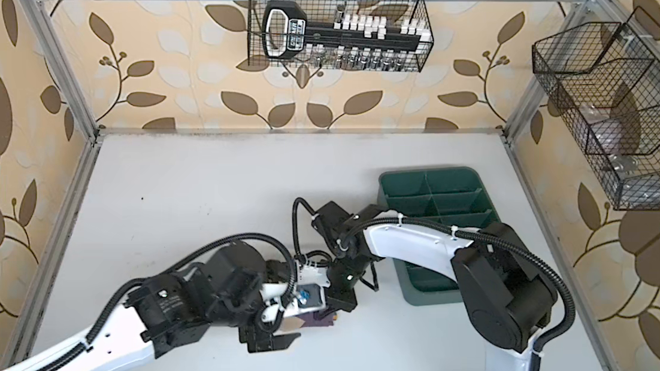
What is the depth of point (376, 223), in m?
0.66
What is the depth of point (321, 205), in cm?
81.3
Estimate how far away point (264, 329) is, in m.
0.62
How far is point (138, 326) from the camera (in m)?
0.49
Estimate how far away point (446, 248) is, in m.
0.56
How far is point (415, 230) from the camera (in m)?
0.62
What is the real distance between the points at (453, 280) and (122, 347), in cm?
38.4
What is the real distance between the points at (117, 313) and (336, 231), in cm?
36.9
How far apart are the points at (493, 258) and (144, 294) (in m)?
0.43
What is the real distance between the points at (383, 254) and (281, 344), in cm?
20.0
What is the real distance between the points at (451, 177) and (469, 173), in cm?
4.6
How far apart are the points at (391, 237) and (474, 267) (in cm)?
14.1
